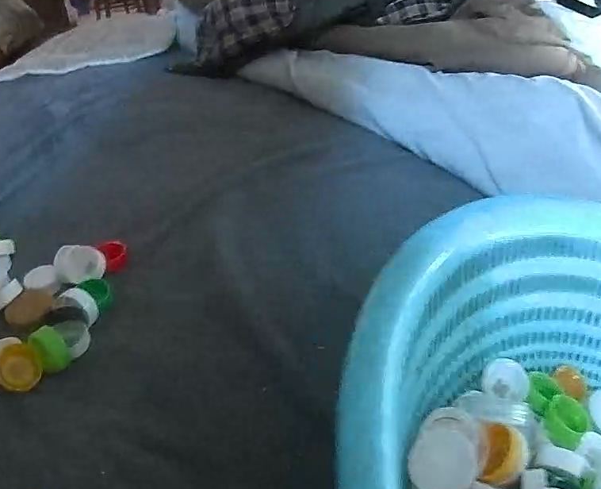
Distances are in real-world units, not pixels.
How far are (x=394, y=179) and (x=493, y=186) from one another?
10.8 cm

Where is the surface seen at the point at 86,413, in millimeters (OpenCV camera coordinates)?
(-118, 93, 241)

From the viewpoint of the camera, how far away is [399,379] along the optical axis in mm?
172

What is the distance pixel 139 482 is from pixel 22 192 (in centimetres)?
37.3

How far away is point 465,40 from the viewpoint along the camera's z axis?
680mm

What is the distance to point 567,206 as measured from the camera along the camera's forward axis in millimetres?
279

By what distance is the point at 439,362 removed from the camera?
0.793 feet

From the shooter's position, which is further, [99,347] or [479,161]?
[479,161]

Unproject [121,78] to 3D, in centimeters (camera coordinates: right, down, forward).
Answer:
(-28.1, -29.6, 76.7)

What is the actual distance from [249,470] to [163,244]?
0.21 meters

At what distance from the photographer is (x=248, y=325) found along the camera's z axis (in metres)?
0.31

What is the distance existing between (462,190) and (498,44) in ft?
1.16

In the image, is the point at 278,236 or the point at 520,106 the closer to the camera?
the point at 278,236

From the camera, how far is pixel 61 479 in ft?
0.67

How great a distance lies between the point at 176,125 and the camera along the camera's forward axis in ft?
1.95

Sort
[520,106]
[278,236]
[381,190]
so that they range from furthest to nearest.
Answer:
1. [520,106]
2. [381,190]
3. [278,236]

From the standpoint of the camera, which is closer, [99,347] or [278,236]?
[99,347]

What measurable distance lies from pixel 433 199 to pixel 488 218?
22.1cm

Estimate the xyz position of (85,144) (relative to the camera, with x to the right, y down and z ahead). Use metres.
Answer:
(-0.251, -0.133, 0.550)

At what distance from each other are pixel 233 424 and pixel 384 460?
12.9 centimetres

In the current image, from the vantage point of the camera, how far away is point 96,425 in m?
0.23

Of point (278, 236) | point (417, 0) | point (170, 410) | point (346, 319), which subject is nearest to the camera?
point (170, 410)

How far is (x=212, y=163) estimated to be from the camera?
1.646ft
